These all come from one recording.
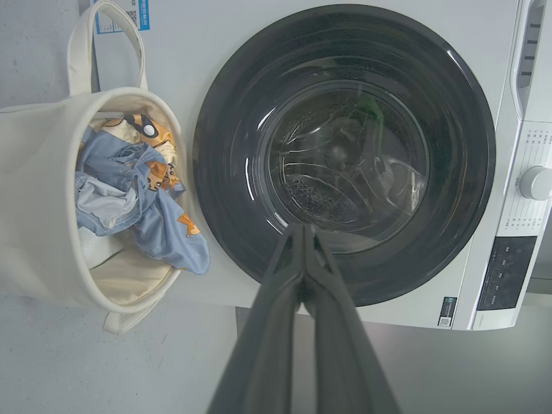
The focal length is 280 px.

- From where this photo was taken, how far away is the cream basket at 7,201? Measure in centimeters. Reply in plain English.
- 34.1 cm, roughly.
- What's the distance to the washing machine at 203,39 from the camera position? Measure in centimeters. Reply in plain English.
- It's roughly 46.8 cm from the lens.
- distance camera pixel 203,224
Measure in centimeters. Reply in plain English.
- Roughly 58.0 cm.
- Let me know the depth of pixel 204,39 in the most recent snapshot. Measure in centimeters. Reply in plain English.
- The depth is 46.7 cm.
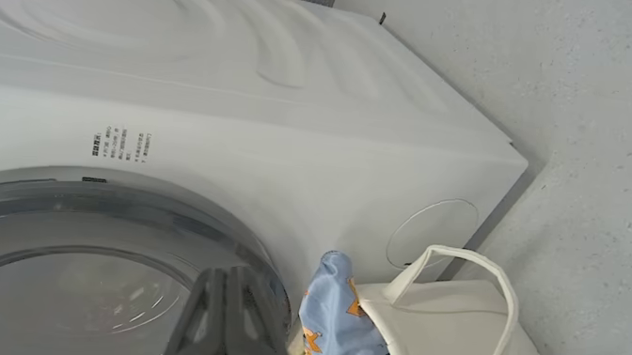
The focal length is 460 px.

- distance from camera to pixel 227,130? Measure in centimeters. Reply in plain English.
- It's about 40.0 cm away.
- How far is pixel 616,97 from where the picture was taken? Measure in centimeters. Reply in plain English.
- Roughly 51.5 cm.
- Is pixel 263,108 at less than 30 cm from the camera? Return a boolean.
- false
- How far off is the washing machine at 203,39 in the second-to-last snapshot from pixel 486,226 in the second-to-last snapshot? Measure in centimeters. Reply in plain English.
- approx 59.4 cm
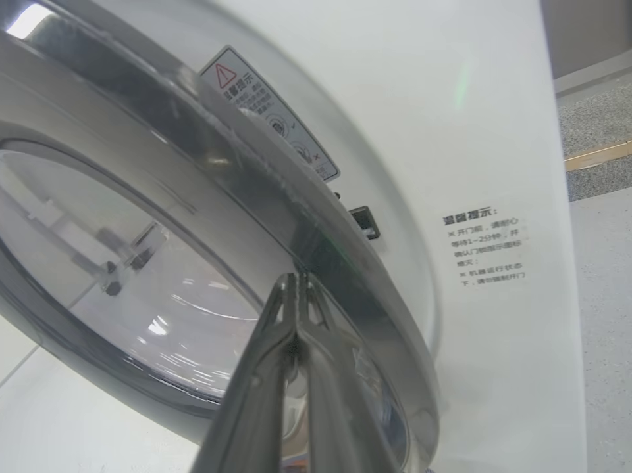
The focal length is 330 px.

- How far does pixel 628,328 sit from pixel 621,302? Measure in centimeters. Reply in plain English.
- roughly 5.6 cm
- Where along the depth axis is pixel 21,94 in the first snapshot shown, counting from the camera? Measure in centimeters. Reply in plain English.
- Roughly 45.7 cm from the viewpoint.
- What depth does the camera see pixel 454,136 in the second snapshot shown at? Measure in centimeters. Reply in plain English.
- Somewhere near 53.5 cm.
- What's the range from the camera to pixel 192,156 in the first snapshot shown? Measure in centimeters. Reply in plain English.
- I'd say 50.1 cm.
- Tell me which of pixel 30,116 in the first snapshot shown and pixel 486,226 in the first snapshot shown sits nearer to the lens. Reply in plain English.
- Pixel 30,116 in the first snapshot shown sits closer.
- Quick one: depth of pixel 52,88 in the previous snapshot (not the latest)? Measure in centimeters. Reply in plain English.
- Around 33.4 cm.
